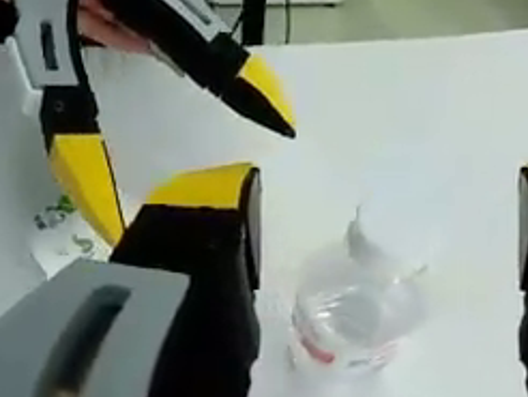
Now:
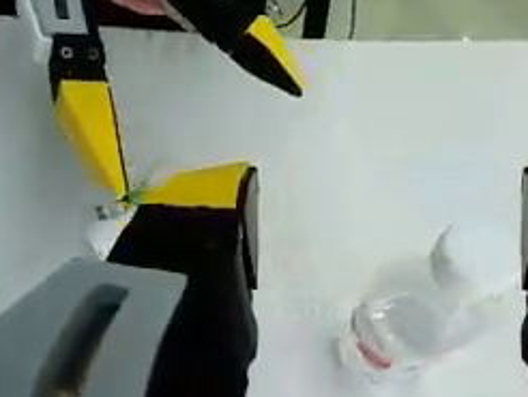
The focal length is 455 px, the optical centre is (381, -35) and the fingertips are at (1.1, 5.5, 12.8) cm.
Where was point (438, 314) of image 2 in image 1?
[371, 298]
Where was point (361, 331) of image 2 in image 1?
[301, 326]
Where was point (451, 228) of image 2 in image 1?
[367, 202]
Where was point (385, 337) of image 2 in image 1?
[324, 331]
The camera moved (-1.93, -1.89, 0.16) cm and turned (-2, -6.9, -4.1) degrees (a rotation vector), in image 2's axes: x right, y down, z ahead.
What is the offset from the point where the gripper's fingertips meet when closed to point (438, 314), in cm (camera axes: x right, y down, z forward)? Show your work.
Same point in image 1: (371, 298)
Lens distortion: too large to triangulate
Estimated depth ≈ 14.3 cm
Right of the camera ≈ 2.3 cm
Down from the camera ≈ 14.2 cm
From the fingertips = (right, down, depth) - fingertips = (2.3, 14.2, 14.3) - (1.1, 5.5, 12.8) = (1.2, 8.7, 1.5) cm
If I closed now, would that point be between the fingertips? no
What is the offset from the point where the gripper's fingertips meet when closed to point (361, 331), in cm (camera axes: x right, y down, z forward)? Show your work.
Same point in image 1: (301, 326)
Lens distortion: too large to triangulate
Estimated depth ≈ 17.1 cm
Right of the camera ≈ -1.0 cm
Down from the camera ≈ 18.2 cm
From the fingertips = (right, down, depth) - fingertips = (-1.0, 18.2, 17.1) - (1.1, 5.5, 12.8) = (-2.1, 12.7, 4.3) cm
If I closed now, would that point be between the fingertips? no
